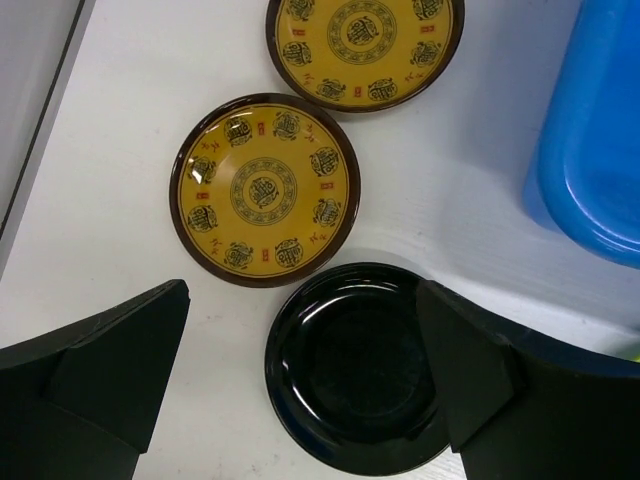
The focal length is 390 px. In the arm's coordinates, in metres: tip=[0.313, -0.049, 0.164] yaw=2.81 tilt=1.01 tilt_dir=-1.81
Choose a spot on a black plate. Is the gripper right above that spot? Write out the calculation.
Black plate: at (350, 384)
Spot straight below the gripper: (340, 289)
Offset right in the image ~ 0.005 m
Offset up in the image ~ -0.071 m
Image right, in the arm's axes = (cos(yaw), sin(yaw)) = (cos(2.81), sin(2.81)) = (-0.946, 0.326)
Image up, in the arm's axes = (-sin(yaw), cos(yaw)) = (-0.326, -0.946)
Move = offset right * image right + offset up * image up = 0.005 * (-0.946, 0.326) + (-0.071) * (-0.326, -0.946) = (0.018, 0.069) m
Target = tip + move = (0.313, -0.049) + (0.018, 0.069) = (0.331, 0.020) m
Distance to move = sqrt(0.018**2 + 0.069**2) = 0.071 m
Lined up (within 0.02 m)? 0.071 >= 0.02, so no
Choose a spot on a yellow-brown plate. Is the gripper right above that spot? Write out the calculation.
Yellow-brown plate: at (265, 192)
Spot straight below the gripper: (340, 289)
Offset right in the image ~ -0.059 m
Offset up in the image ~ 0.076 m
Image right, in the arm's axes = (cos(yaw), sin(yaw)) = (cos(2.81), sin(2.81)) = (-0.946, 0.326)
Image up, in the arm's axes = (-sin(yaw), cos(yaw)) = (-0.326, -0.946)
Move = offset right * image right + offset up * image up = -0.059 * (-0.946, 0.326) + 0.076 * (-0.326, -0.946) = (0.031, -0.091) m
Target = tip + move = (0.313, -0.049) + (0.031, -0.091) = (0.344, -0.140) m
Distance to move = sqrt(0.031**2 + (-0.091)**2) = 0.096 m
Lined up (within 0.02 m)? 0.096 >= 0.02, so no
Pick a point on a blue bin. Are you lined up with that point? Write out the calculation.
Blue bin: at (583, 182)
Spot straight below the gripper: (340, 289)
Offset right in the image ~ 0.115 m
Offset up in the image ~ 0.045 m
Image right, in the arm's axes = (cos(yaw), sin(yaw)) = (cos(2.81), sin(2.81)) = (-0.946, 0.326)
Image up, in the arm's axes = (-sin(yaw), cos(yaw)) = (-0.326, -0.946)
Move = offset right * image right + offset up * image up = 0.115 * (-0.946, 0.326) + 0.045 * (-0.326, -0.946) = (-0.123, -0.005) m
Target = tip + move = (0.313, -0.049) + (-0.123, -0.005) = (0.190, -0.054) m
Distance to move = sqrt((-0.123)**2 + (-0.005)**2) = 0.123 m
Lined up (within 0.02 m)? 0.123 >= 0.02, so no
